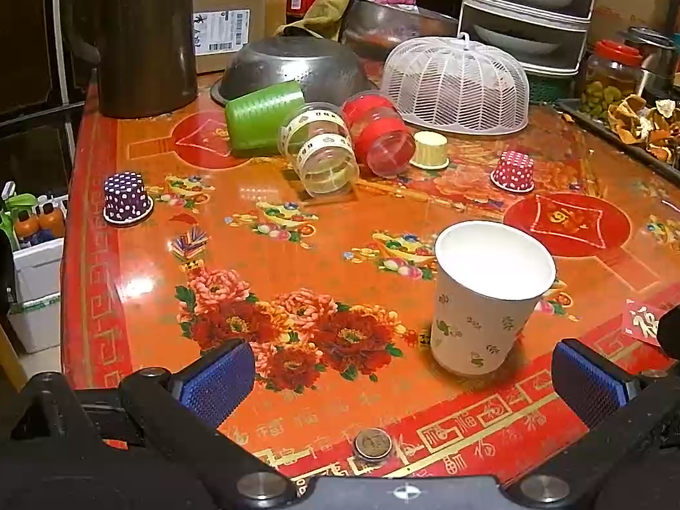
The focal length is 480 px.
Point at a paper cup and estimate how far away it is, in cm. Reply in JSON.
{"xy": [489, 296], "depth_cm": 24.6}
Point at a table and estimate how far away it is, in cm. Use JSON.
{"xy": [100, 293], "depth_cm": 31.2}
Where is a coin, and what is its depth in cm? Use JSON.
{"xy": [372, 442], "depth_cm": 24.8}
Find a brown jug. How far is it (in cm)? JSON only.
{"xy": [142, 23], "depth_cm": 52.2}
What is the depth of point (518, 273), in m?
0.267
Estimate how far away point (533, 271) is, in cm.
26.7
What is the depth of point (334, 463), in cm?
24.0
